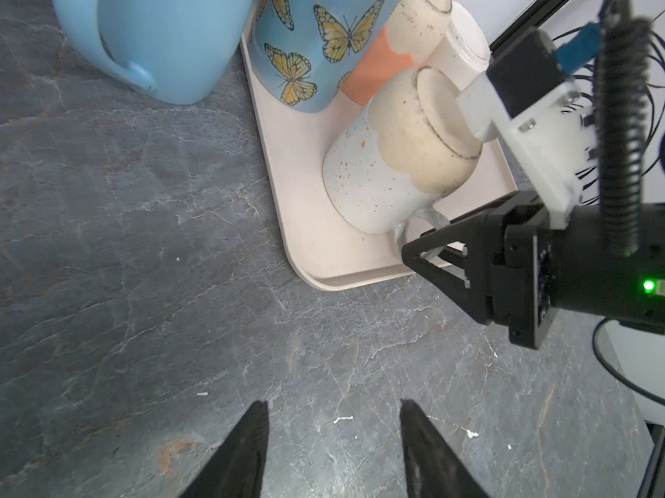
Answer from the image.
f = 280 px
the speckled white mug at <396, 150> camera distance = 7.0 in
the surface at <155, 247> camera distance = 6.3 in
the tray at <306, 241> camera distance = 8.2 in
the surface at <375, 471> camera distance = 7.3 in
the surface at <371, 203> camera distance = 8.4 in
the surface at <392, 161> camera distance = 7.3 in
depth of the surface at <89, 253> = 5.7 in
